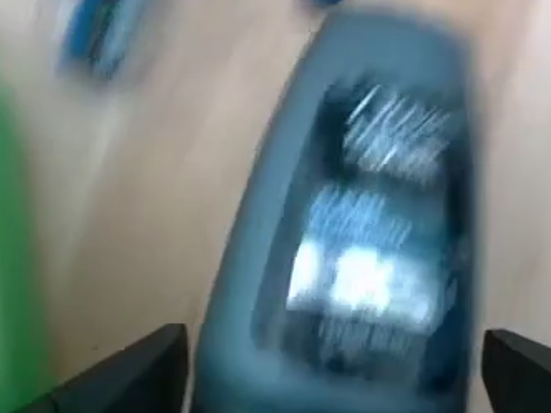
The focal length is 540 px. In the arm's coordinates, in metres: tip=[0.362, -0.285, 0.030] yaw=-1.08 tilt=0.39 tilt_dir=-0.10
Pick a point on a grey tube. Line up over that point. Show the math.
Grey tube: at (357, 267)
Spot straight below the gripper: (338, 348)
Error right in the picture ≈ -0.002 m
Error up in the picture ≈ 0.017 m
Picture right, in the arm's axes = (cos(yaw), sin(yaw)) = (cos(-1.08), sin(-1.08)) = (0.471, -0.882)
Picture up, in the arm's axes = (-sin(yaw), cos(yaw)) = (0.882, 0.471)
Move = error right · picture right + error up · picture up = -0.002 · (0.471, -0.882) + 0.017 · (0.882, 0.471) = (0.014, 0.010) m
Goal = tip + move = (0.362, -0.285) + (0.014, 0.010) = (0.376, -0.275) m
Length of the move = √(0.014² + 0.010²) = 0.017 m
Lined up before the move (within 0.02 m)? 0.017 < 0.02, so yes
